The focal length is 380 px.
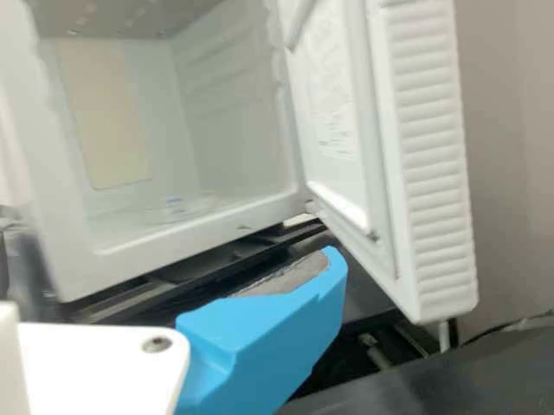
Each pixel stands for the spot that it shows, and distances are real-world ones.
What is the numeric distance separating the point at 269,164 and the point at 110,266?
0.264 metres

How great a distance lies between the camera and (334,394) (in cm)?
21.3

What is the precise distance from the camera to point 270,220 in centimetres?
48.9

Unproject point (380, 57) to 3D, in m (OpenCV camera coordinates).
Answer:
(0.049, -0.074, 0.187)

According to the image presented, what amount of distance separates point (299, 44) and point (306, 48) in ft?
0.106

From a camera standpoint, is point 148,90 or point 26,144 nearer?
point 26,144

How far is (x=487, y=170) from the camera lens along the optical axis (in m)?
0.413

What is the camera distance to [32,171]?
12.66 inches

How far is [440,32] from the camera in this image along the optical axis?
18.1cm

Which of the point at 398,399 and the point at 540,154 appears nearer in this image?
the point at 398,399

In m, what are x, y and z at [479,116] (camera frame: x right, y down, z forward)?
(0.214, -0.098, 0.409)

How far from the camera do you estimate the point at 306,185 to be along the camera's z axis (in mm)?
521

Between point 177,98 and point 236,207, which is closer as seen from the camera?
point 236,207

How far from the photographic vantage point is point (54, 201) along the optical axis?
33.2 centimetres

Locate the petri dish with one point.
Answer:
(188, 205)

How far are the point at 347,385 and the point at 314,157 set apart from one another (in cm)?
25.5

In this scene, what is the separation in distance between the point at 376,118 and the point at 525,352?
16.8 centimetres

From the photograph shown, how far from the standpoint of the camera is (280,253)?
45.9 centimetres

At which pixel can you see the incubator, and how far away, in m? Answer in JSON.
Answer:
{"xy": [174, 245], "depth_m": 0.402}
